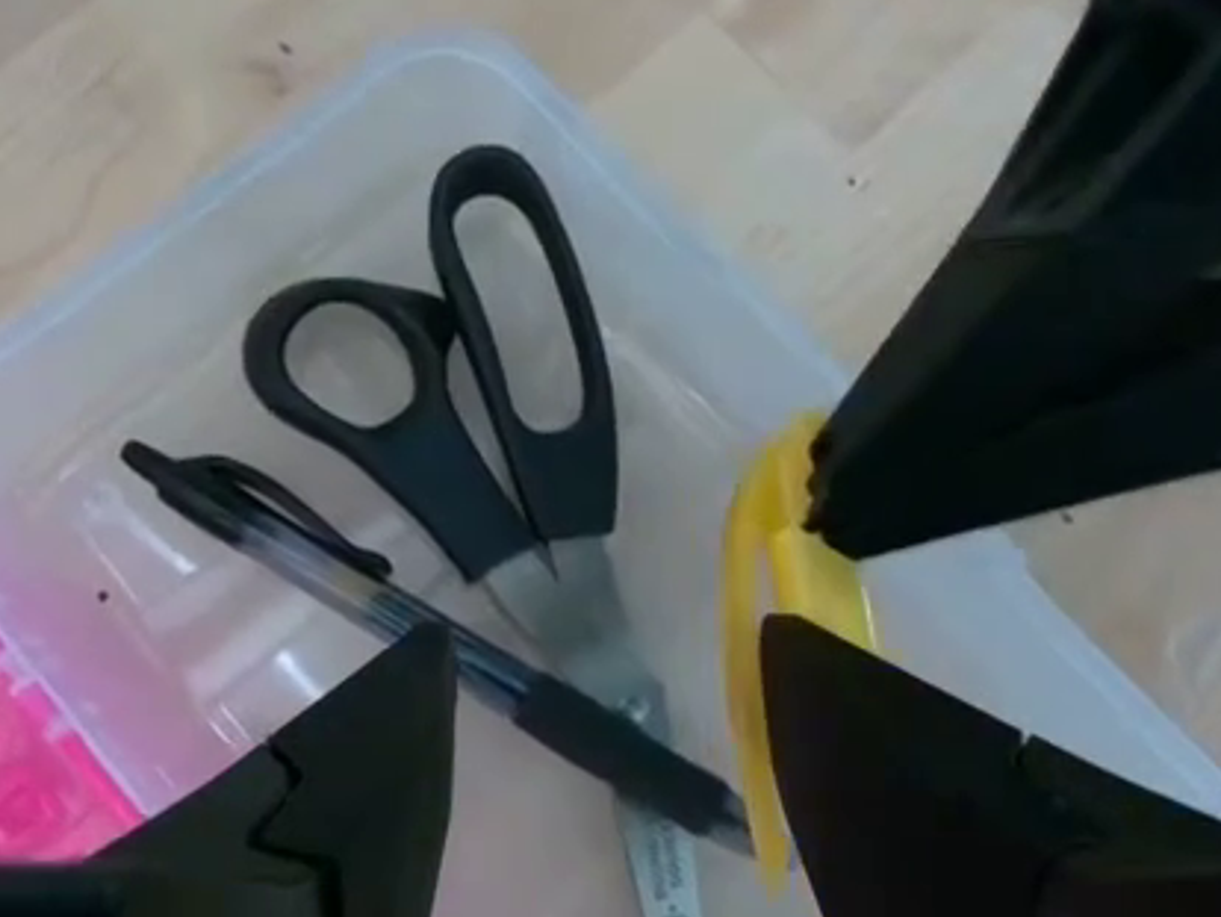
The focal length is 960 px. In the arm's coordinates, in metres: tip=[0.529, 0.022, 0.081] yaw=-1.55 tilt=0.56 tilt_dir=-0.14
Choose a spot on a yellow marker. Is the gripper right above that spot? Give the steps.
Yellow marker: pixel (818, 591)
Spot straight below the gripper: (532, 662)
Error right in the image ≈ 0.023 m
Error up in the image ≈ 0.007 m
Image right, in the arm's axes = (cos(yaw), sin(yaw)) = (cos(-1.55), sin(-1.55)) = (0.021, -1.000)
Image up, in the arm's axes = (-sin(yaw), cos(yaw)) = (1.000, 0.021)
Move = error right × image right + error up × image up = 0.023 × (0.021, -1.000) + 0.007 × (1.000, 0.021) = (0.007, -0.023) m
Target = tip + move = (0.529, 0.022) + (0.007, -0.023) = (0.536, -0.001) m
Distance to move = √(0.007² + (-0.023)²) = 0.024 m
Lined up (within 0.02 m)? 0.024 ≥ 0.02, so no
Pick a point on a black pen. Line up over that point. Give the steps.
Black pen: pixel (207, 487)
Spot straight below the gripper: (532, 662)
Error right in the image ≈ -0.060 m
Error up in the image ≈ 0.032 m
Image right, in the arm's axes = (cos(yaw), sin(yaw)) = (cos(-1.55), sin(-1.55)) = (0.021, -1.000)
Image up, in the arm's axes = (-sin(yaw), cos(yaw)) = (1.000, 0.021)
Move = error right × image right + error up × image up = -0.060 × (0.021, -1.000) + 0.032 × (1.000, 0.021) = (0.031, 0.061) m
Target = tip + move = (0.529, 0.022) + (0.031, 0.061) = (0.560, 0.083) m
Distance to move = √(0.031² + 0.061²) = 0.068 m
Lined up already (within 0.02 m)? 0.068 ≥ 0.02, so no
